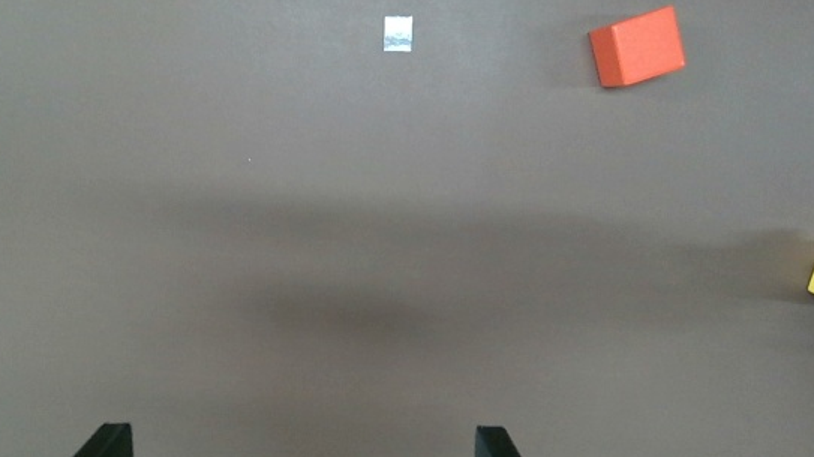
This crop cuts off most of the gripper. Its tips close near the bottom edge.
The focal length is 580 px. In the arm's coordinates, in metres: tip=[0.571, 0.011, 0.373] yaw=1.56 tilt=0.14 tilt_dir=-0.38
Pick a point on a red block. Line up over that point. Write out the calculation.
Red block: at (639, 48)
Spot straight below the gripper: (352, 195)
Offset right in the picture ≈ 0.227 m
Offset up in the picture ≈ 0.123 m
Picture right, in the arm's axes = (cos(yaw), sin(yaw)) = (cos(1.56), sin(1.56)) = (0.011, 1.000)
Picture up, in the arm's axes = (-sin(yaw), cos(yaw)) = (-1.000, 0.011)
Move = offset right × picture right + offset up × picture up = 0.227 × (0.011, 1.000) + 0.123 × (-1.000, 0.011) = (-0.121, 0.228) m
Goal = tip + move = (0.571, 0.011) + (-0.121, 0.228) = (0.450, 0.239) m
Length of the move = √((-0.121)² + 0.228²) = 0.258 m
Lined up to begin with (within 0.02 m)? 0.258 ≥ 0.02, so no
